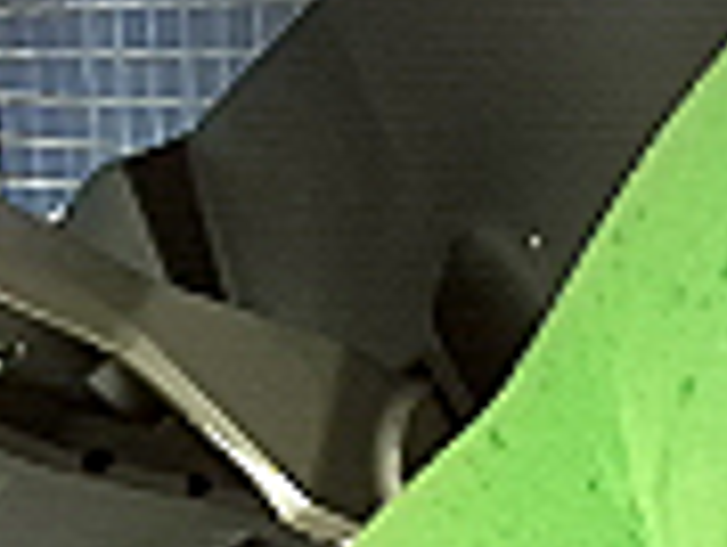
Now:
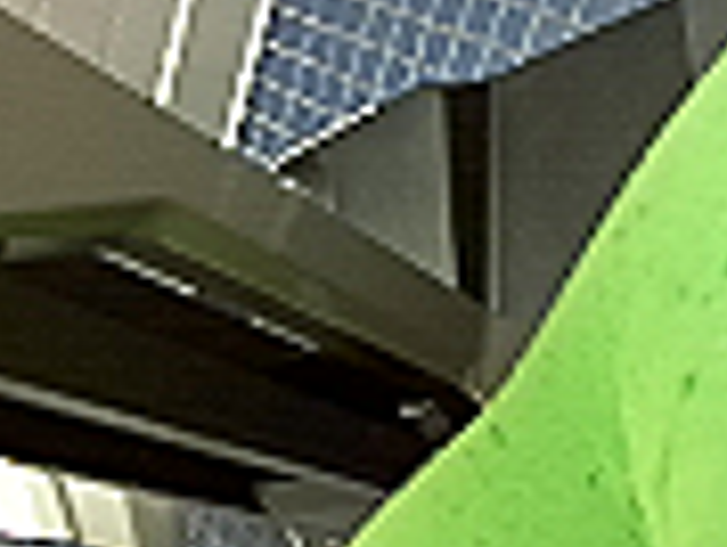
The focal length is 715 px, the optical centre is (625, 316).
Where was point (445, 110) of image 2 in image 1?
[134, 186]
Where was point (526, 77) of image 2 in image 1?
[220, 122]
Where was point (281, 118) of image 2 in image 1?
hidden
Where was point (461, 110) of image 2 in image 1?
[156, 180]
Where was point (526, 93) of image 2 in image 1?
[224, 140]
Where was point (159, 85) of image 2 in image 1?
out of view
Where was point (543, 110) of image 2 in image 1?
[244, 152]
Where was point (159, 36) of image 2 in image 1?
out of view
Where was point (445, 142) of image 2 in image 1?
[145, 221]
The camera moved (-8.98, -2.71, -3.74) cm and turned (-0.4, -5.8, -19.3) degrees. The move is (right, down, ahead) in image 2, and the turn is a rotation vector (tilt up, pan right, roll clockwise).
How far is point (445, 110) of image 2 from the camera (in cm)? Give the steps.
Match in image 1: (134, 186)
Lens distortion: small
Without the rotation = (134, 186) rotated by (0.4, 5.8, 19.3) degrees = (298, 53)
Parallax in x = 298 - 445 = -147 px
Pixels from centre = 298 - 625 = -327 px
Depth = (focal length * move right - pixels from centre * move ahead) / parallax = (715 * (-8.98) - (-327) * (-3.74)) / (-147) = (-6420.7 - 1222.98) / (-147) = -7643.68 / (-147) = 52.0 cm
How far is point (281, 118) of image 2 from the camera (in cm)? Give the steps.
Match in image 1: hidden, so can't triangulate
Estimated depth ≈ 96.9 cm
